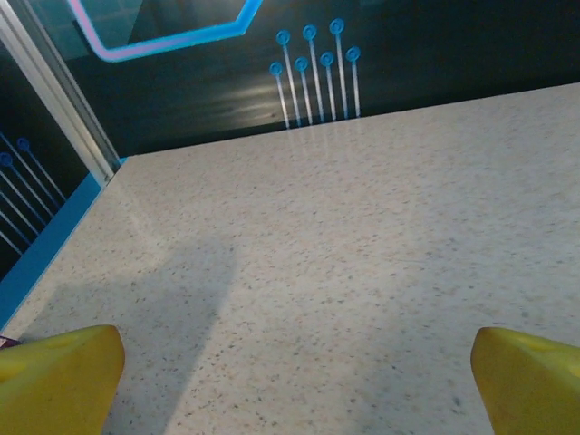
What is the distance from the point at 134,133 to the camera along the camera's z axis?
58.4cm

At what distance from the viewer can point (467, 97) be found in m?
0.524

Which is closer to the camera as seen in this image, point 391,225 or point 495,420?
point 495,420

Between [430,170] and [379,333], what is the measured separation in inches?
8.47

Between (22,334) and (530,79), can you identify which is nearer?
(22,334)

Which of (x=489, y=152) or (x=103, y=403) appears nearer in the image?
(x=103, y=403)

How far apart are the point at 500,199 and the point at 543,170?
0.067 meters

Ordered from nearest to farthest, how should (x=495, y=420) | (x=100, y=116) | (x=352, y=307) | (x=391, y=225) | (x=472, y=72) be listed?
1. (x=495, y=420)
2. (x=352, y=307)
3. (x=391, y=225)
4. (x=472, y=72)
5. (x=100, y=116)

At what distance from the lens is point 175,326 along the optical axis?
0.303 meters

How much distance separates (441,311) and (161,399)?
0.218 metres

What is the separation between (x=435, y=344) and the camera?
248 millimetres

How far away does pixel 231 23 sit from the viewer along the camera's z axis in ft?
1.557

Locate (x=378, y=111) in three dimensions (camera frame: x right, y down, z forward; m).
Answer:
(0.136, -0.162, 0.543)

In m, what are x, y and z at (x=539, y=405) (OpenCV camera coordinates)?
(0.049, 0.037, 0.069)

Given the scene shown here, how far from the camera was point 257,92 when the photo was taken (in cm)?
53.3

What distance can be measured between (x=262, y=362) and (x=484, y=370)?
0.201m

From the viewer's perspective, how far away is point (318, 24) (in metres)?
0.472

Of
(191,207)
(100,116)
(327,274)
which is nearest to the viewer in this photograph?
(327,274)

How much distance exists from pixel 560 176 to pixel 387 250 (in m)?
0.199

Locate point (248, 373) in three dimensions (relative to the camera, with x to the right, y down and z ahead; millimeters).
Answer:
(-30, 115, 258)

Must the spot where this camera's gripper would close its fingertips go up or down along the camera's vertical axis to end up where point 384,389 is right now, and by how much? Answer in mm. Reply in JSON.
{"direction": "down", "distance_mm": 80}

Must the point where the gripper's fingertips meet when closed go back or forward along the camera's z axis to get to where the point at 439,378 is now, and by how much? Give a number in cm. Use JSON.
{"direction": "forward", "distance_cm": 13.7}

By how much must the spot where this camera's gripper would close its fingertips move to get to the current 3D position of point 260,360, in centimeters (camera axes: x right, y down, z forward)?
(-2.3, 7.3, 17.2)

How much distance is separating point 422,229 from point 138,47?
45.7 cm

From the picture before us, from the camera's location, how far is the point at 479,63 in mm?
494

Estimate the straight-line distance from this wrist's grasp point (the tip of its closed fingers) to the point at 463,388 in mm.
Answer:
186

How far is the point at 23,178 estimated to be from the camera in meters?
0.461
